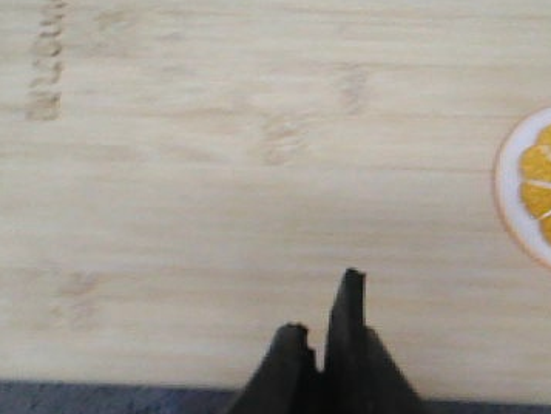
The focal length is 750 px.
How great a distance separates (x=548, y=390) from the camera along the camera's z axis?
0.224m

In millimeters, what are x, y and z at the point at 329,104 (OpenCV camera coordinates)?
(18, -34, 253)

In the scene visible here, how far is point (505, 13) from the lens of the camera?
0.255 m

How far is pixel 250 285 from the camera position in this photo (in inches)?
9.46

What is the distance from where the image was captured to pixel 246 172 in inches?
9.83

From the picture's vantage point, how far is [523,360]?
0.226 meters

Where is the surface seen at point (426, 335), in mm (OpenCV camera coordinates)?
(47, 40, 231)

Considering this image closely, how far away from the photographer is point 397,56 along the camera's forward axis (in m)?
0.255

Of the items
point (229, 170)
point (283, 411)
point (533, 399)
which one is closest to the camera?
point (283, 411)

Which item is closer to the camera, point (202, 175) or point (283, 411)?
point (283, 411)

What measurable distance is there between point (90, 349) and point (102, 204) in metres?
0.046

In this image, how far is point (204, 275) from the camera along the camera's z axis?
242 millimetres

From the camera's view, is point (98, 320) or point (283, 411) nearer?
point (283, 411)

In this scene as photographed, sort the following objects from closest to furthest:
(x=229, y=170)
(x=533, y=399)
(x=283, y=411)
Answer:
1. (x=283, y=411)
2. (x=533, y=399)
3. (x=229, y=170)

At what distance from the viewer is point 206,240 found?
0.805 ft

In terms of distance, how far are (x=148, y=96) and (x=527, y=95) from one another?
4.99 inches

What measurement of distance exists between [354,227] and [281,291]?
31 millimetres

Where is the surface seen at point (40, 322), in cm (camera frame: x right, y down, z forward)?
(-7.3, 3.6, 24.3)

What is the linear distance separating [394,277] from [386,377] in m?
0.137

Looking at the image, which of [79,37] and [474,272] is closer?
[474,272]

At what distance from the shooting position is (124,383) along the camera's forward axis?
0.237 m

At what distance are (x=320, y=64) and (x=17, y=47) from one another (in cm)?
10.4

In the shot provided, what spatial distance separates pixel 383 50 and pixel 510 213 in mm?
70
